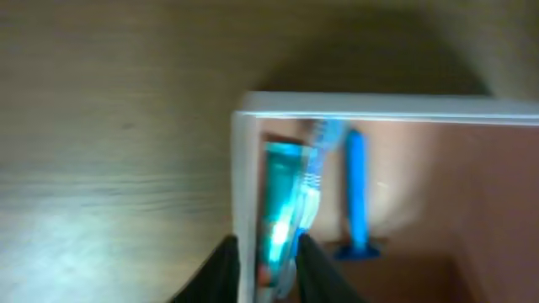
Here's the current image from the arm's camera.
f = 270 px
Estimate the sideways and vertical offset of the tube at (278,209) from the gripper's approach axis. Right: 0.3 in / down: 2.6 in
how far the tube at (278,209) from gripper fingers Around 4.9 in
